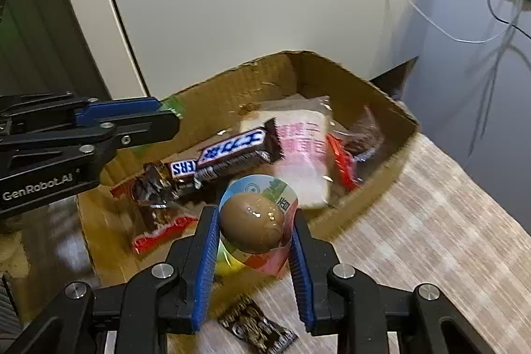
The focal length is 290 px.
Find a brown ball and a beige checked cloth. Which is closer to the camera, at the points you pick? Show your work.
Brown ball: at (250, 220), depth ≈ 10.8 cm
Beige checked cloth: at (435, 228), depth ≈ 20.4 cm
Depths: 10.8 < 20.4
Closer: brown ball
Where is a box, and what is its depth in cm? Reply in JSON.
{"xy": [212, 104], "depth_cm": 29.0}
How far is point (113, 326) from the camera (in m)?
0.063
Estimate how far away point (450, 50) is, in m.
0.526
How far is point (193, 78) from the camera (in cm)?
35.2
